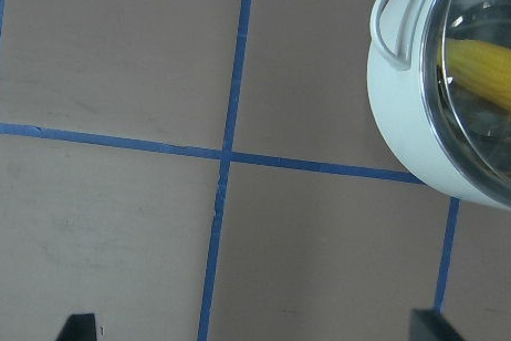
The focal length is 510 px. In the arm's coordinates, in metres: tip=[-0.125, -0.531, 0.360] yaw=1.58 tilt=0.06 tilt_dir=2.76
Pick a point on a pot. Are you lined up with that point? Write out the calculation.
Pot: at (404, 127)
Going straight down, the gripper lands at: (212, 180)
Offset right in the picture ~ 0.161 m
Offset up in the picture ~ 0.054 m
Picture right, in the arm's axes = (cos(yaw), sin(yaw)) = (cos(1.58), sin(1.58)) = (-0.009, 1.000)
Picture up, in the arm's axes = (-sin(yaw), cos(yaw)) = (-1.000, -0.009)
Move = offset right * picture right + offset up * picture up = 0.161 * (-0.009, 1.000) + 0.054 * (-1.000, -0.009) = (-0.055, 0.161) m
New position = tip + move = (-0.125, -0.531) + (-0.055, 0.161) = (-0.180, -0.370) m
Distance to move = sqrt((-0.055)**2 + 0.161**2) = 0.170 m
Lined up (within 0.02 m)? 0.170 >= 0.02, so no
